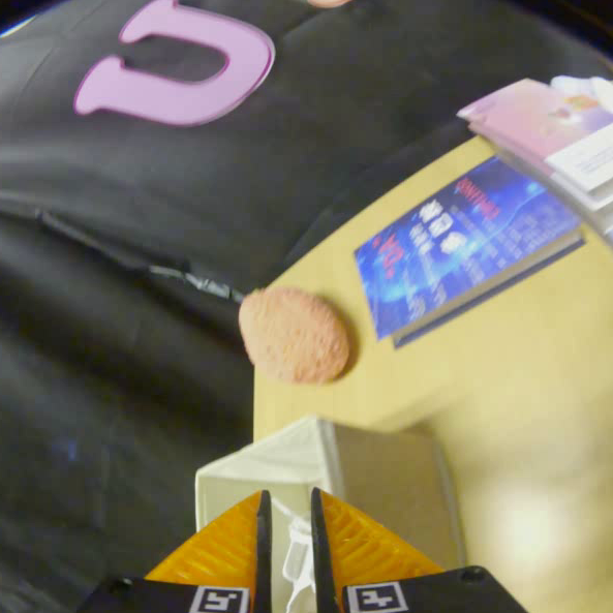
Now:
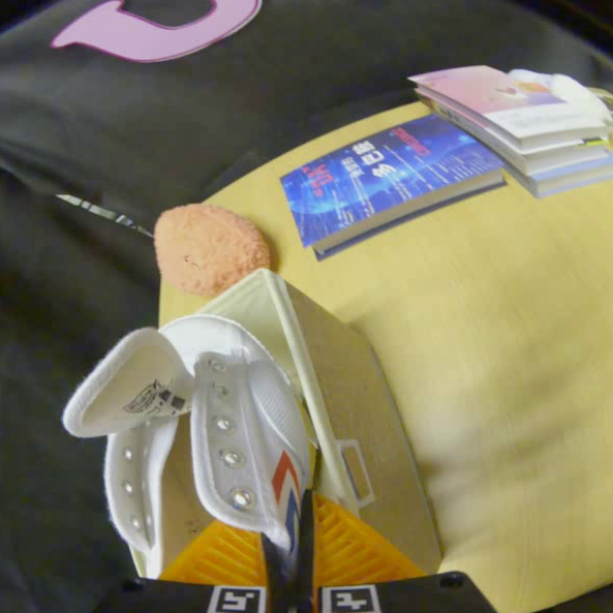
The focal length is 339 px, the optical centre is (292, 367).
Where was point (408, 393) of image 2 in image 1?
[471, 496]
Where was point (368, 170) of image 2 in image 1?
[437, 242]
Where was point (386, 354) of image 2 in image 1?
[454, 455]
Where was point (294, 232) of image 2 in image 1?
[369, 319]
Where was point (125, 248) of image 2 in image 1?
[223, 320]
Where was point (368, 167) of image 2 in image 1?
[437, 239]
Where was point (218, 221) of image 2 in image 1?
[295, 311]
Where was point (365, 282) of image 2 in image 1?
[439, 375]
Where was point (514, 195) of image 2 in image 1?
[593, 257]
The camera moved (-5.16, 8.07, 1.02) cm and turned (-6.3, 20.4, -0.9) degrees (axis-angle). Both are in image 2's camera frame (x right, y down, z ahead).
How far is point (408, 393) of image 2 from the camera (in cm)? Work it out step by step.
In image 1: (471, 496)
Lens distortion: too large to triangulate
Estimated depth ≈ 31.4 cm
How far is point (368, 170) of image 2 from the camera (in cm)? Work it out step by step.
In image 1: (437, 242)
Lens distortion: too large to triangulate
Estimated depth ≈ 34.7 cm
